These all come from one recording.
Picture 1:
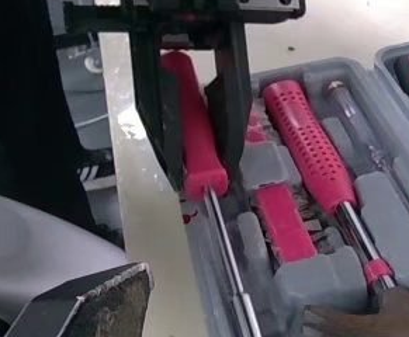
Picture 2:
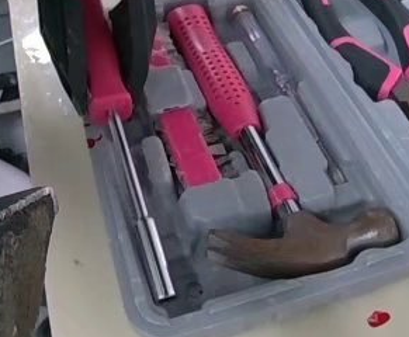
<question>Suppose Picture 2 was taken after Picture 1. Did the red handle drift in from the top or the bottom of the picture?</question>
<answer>the bottom</answer>
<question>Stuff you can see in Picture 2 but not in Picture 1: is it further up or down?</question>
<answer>down</answer>
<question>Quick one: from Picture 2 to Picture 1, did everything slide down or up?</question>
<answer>down</answer>
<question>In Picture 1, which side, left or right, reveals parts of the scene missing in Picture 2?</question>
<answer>left</answer>
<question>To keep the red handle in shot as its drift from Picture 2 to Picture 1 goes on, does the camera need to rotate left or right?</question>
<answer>right</answer>
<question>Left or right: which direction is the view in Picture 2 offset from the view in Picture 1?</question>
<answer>right</answer>
